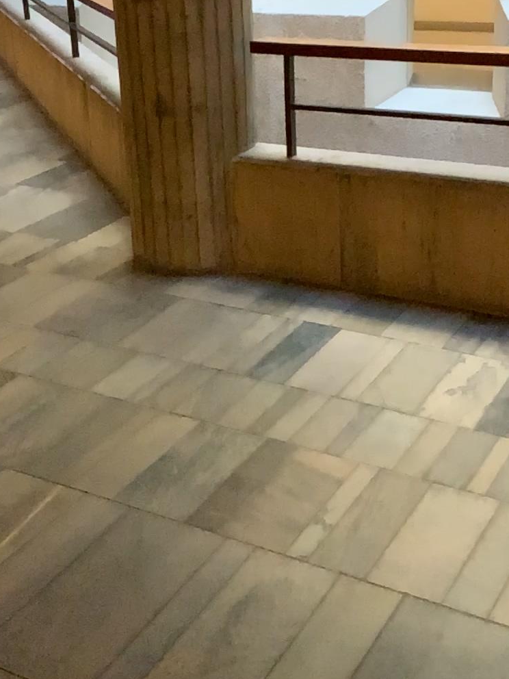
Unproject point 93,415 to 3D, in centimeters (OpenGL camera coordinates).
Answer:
(-49, -23, -333)

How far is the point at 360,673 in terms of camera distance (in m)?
2.31

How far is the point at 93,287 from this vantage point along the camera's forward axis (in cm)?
422

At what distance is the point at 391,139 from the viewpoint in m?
4.19

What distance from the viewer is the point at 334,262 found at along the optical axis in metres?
4.10

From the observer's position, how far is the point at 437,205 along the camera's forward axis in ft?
12.6

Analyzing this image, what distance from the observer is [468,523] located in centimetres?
275

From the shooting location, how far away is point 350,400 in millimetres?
3356

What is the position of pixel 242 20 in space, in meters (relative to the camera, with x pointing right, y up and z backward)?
(-0.04, 1.22, -4.07)

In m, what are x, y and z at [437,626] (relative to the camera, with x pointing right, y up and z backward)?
(0.39, -0.60, -2.42)

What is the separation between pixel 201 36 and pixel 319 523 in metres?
2.01

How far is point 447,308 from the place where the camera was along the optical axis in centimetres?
394

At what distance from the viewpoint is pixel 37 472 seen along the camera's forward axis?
3041mm

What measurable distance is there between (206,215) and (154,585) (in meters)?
1.96
